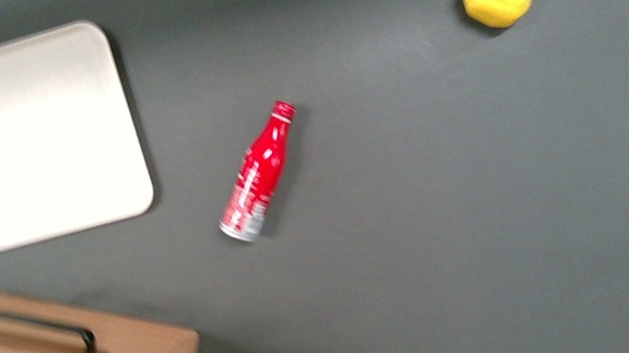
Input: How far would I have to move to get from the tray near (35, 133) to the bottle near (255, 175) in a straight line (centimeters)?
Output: 32.0
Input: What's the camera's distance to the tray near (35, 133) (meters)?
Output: 0.580
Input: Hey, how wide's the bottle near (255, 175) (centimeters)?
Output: 5.0
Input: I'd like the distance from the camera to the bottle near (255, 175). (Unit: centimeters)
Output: 53.8
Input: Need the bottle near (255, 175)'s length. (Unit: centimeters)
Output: 18.6
